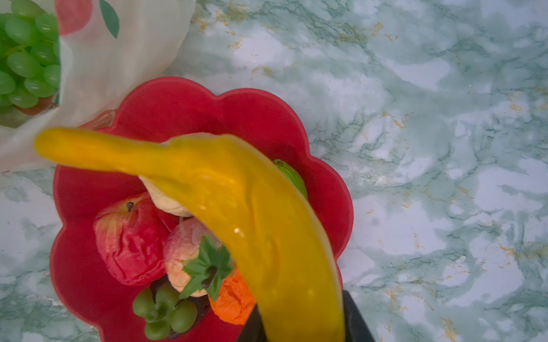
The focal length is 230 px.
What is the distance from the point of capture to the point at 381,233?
0.24 meters

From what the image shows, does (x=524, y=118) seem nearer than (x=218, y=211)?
No

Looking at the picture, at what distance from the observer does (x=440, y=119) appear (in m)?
0.23

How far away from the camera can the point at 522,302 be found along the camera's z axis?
234mm

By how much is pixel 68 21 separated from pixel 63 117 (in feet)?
0.18

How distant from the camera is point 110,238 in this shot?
187 mm

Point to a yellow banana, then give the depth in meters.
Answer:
[238, 203], 0.077 meters

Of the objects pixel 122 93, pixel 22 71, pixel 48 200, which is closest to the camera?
pixel 122 93

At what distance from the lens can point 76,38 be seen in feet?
0.48

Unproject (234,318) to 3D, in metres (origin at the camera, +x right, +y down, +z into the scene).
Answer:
(-0.032, 0.115, 0.199)

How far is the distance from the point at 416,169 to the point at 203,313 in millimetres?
246

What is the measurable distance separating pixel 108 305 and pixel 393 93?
0.33 metres

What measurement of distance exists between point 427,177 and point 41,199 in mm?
399

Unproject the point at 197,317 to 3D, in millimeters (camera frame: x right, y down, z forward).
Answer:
(-64, 119, 209)

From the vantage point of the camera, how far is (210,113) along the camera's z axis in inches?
8.16

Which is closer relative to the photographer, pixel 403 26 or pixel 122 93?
pixel 122 93

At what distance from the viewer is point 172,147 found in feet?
0.27

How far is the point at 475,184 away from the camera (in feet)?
0.76
